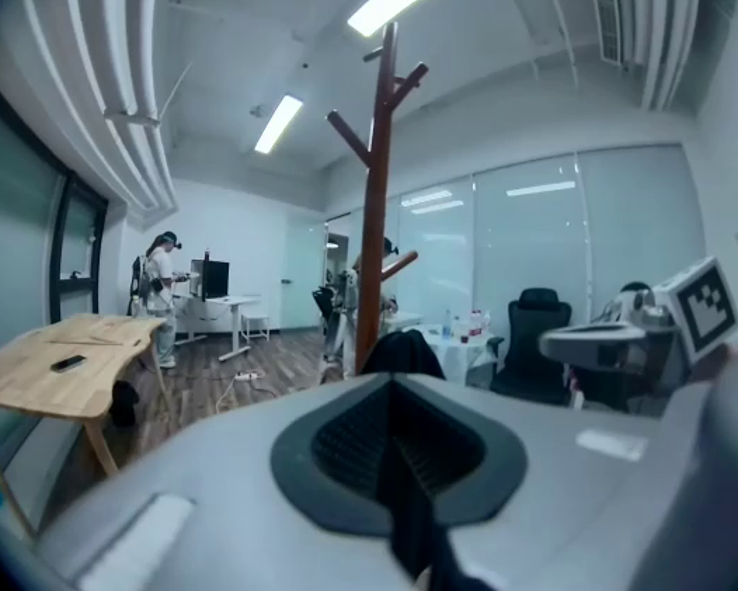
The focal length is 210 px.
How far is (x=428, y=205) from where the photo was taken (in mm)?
2598

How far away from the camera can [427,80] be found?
1.750 metres

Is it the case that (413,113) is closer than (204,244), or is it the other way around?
(413,113)

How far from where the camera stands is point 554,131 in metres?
1.345

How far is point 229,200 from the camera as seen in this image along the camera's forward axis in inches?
129.25

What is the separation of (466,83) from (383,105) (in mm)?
2897

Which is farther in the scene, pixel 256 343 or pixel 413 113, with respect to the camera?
pixel 256 343

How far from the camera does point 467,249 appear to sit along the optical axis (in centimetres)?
221.5

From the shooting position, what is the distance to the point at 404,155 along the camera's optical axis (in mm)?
2866

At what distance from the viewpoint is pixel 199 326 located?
314.4cm

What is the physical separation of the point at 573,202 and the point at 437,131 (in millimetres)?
2090

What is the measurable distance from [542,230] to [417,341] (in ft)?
7.326

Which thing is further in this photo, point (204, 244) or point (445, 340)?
point (204, 244)

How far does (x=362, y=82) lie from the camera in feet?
6.136

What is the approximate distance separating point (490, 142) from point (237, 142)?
13.546 feet

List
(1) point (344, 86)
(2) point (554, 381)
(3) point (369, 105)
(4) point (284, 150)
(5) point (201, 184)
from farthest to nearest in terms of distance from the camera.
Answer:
1. (4) point (284, 150)
2. (5) point (201, 184)
3. (3) point (369, 105)
4. (1) point (344, 86)
5. (2) point (554, 381)

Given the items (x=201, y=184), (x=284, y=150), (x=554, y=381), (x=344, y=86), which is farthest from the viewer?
(x=284, y=150)

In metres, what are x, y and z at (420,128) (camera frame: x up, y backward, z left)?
(2.566, -2.614, -0.757)

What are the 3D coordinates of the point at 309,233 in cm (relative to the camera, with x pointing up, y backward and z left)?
(132.2, -439.8, 130.7)

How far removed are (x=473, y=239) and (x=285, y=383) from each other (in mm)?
2678

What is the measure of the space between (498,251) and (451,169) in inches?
50.51

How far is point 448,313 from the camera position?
164.2 cm

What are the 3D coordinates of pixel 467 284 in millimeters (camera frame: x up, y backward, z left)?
(114, -2221, -1108)
